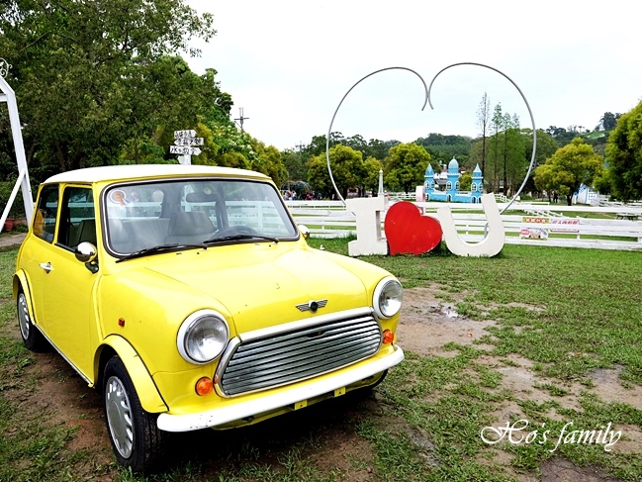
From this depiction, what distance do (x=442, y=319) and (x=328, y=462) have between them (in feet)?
10.8

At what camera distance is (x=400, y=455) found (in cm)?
293

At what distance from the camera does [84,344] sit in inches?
123

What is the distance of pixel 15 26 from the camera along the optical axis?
1730 cm

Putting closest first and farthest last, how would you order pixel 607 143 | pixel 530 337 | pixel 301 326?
pixel 301 326
pixel 530 337
pixel 607 143

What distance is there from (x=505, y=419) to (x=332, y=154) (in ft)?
146

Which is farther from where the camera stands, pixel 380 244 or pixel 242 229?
pixel 380 244

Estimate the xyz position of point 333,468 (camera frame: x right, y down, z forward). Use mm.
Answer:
(70, 1279, 2803)

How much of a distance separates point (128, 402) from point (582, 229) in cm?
1270

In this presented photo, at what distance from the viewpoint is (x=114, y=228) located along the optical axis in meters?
3.19

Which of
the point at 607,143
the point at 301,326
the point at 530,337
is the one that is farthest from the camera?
the point at 607,143

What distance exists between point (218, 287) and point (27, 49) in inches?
720

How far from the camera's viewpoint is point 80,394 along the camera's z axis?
3.73 m

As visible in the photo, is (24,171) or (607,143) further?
(607,143)

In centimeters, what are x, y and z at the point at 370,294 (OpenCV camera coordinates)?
(30, 33, 306)

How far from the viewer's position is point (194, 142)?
37.0ft

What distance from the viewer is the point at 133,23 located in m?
17.0

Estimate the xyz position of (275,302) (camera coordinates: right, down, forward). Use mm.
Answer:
(-244, 327, 2639)

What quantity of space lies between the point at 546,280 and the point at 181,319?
6.92m

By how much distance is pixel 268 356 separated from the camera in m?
2.59

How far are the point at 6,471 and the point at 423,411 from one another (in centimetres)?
261

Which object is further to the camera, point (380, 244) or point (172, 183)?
point (380, 244)

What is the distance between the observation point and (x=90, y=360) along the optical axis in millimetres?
3053
